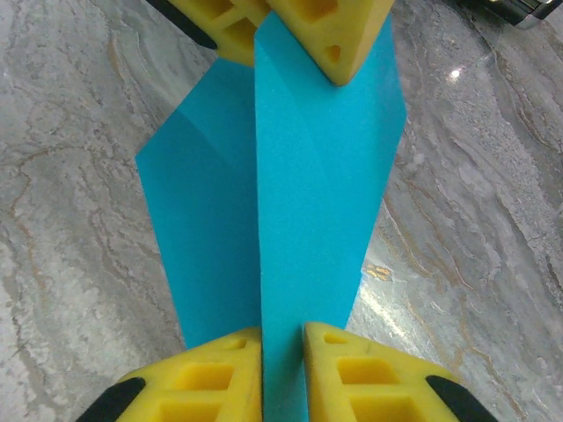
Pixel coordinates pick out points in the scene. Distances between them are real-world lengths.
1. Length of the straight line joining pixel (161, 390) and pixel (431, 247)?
Approximately 13.4 cm.
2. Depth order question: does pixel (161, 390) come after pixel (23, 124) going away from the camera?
No.
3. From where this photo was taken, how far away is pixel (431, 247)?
Approximately 15.9 cm.
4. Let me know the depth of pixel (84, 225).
Approximately 11.3 cm.
